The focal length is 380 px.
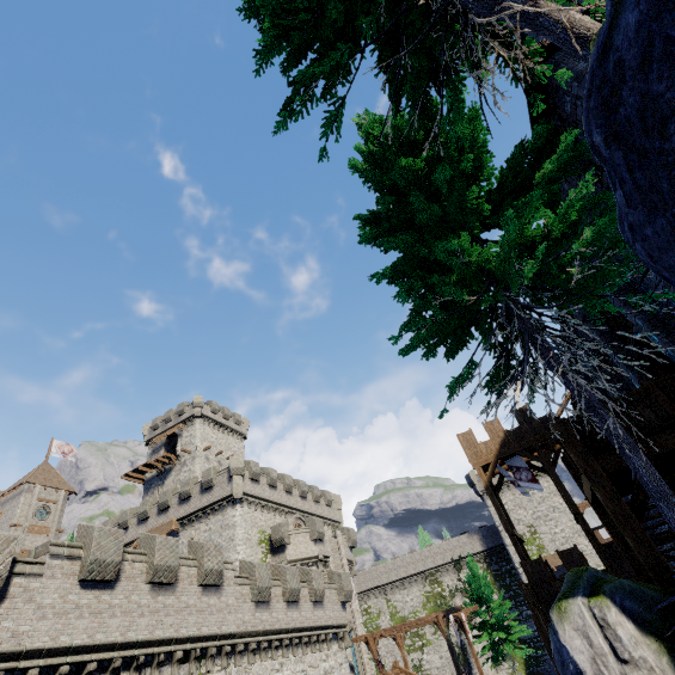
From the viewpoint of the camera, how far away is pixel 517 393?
253 inches

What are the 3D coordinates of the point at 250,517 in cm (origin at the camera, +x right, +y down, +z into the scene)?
(-832, 1698, 3609)

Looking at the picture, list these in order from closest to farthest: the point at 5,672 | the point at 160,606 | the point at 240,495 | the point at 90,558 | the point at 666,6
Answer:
the point at 666,6
the point at 5,672
the point at 90,558
the point at 160,606
the point at 240,495

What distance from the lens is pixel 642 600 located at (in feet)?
18.5

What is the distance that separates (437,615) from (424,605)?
99.7ft

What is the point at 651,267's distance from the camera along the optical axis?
2952 millimetres

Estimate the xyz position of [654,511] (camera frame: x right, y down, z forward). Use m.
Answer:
(14.31, 7.87, 18.08)

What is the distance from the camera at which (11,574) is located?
1245 cm

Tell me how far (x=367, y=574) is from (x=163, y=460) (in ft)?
117

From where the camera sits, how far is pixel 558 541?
1930 inches

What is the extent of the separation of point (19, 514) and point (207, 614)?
46.5 metres

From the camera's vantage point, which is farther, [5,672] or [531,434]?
[531,434]

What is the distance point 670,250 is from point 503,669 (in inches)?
2503

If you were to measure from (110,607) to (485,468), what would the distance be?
22.3 m

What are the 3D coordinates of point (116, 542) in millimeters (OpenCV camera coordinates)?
(-9088, 8395, 15447)

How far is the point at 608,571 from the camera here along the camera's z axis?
2234cm

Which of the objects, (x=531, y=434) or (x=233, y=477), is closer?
(x=531, y=434)

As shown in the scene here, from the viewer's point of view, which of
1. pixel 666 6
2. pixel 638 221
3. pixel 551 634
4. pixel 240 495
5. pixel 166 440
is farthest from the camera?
pixel 166 440

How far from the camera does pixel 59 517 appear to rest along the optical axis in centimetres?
5155

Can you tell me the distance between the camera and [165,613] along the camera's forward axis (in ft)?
53.8

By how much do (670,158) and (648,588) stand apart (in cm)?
666

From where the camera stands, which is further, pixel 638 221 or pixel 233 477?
pixel 233 477

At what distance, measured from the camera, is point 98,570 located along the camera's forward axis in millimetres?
14489
